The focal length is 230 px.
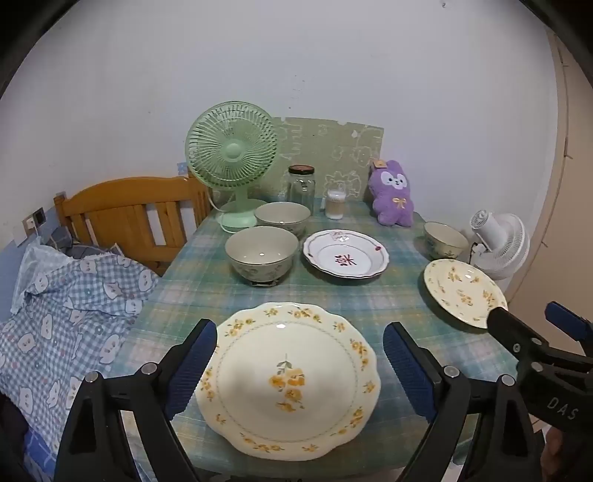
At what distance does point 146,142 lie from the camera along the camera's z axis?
0.60 meters

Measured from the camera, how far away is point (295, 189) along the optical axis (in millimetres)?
593

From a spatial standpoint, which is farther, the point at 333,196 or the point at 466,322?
the point at 333,196

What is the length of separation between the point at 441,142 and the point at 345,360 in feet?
2.58

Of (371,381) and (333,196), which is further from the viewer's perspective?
(333,196)

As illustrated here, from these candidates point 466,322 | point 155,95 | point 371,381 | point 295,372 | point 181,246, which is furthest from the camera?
point 181,246

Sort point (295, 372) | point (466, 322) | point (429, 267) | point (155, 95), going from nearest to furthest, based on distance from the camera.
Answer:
point (295, 372)
point (466, 322)
point (429, 267)
point (155, 95)

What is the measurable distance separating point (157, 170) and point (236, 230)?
1.439ft

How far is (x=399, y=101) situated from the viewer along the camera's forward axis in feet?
1.81

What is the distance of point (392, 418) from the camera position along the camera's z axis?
0.679ft

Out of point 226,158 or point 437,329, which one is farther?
point 226,158

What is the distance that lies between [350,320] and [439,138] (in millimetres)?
717

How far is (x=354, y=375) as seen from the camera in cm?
24.5

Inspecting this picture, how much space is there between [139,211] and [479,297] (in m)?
1.10

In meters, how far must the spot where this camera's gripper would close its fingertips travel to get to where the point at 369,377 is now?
0.16

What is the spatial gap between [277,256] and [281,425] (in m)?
0.29

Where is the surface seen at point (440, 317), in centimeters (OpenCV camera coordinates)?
(25.1, 10.5, 34.0)

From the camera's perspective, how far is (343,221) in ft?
2.10

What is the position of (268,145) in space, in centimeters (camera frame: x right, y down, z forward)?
(-6.8, -25.4, 46.3)

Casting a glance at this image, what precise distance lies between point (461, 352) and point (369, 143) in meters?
0.64

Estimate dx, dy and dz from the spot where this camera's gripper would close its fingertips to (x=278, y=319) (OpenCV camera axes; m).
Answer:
(-0.028, 0.051, 0.182)

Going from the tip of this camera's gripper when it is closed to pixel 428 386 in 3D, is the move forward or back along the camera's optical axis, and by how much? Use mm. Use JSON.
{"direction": "back", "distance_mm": 68}

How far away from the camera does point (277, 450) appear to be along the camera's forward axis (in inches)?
6.25

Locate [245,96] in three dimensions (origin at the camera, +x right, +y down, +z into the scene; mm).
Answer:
(-163, -495, 554)

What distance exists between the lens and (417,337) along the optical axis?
30.9 centimetres

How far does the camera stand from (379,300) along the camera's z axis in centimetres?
38.1

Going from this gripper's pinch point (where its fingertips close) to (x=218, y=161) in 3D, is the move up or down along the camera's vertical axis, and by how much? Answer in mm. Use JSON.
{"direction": "up", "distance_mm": 245}
